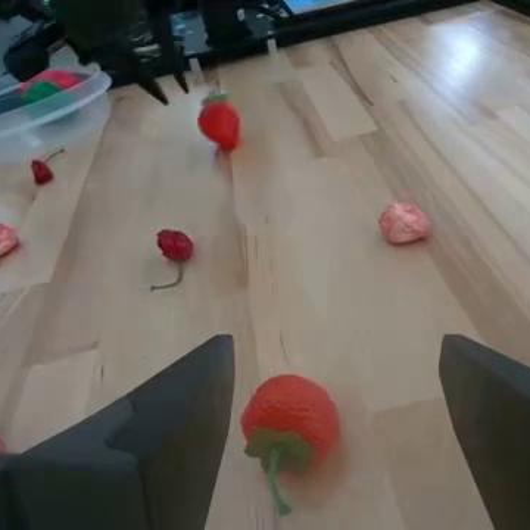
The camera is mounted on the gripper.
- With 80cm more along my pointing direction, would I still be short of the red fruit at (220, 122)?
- No.
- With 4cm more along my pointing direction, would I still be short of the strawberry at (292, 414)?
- Yes.
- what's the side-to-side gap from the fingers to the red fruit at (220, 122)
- Left 8.0cm.
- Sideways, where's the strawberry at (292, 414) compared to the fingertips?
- Left 1.3cm.
